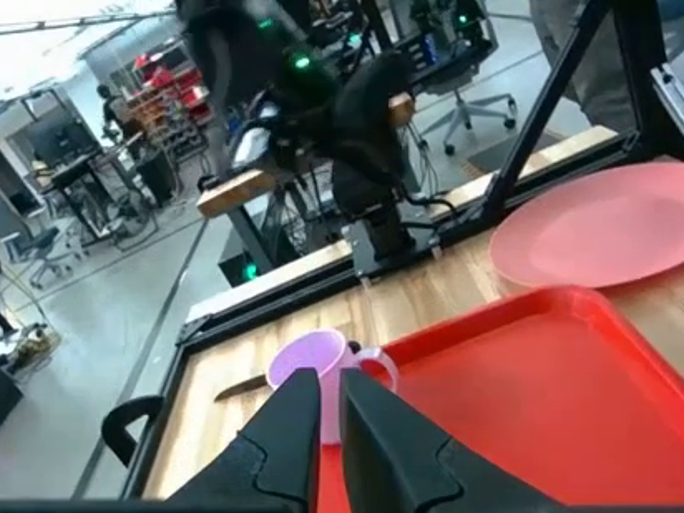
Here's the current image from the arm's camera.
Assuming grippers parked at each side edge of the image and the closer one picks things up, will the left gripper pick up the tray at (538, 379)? No
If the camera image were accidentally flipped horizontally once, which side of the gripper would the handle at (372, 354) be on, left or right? Left
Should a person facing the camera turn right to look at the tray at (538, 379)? No
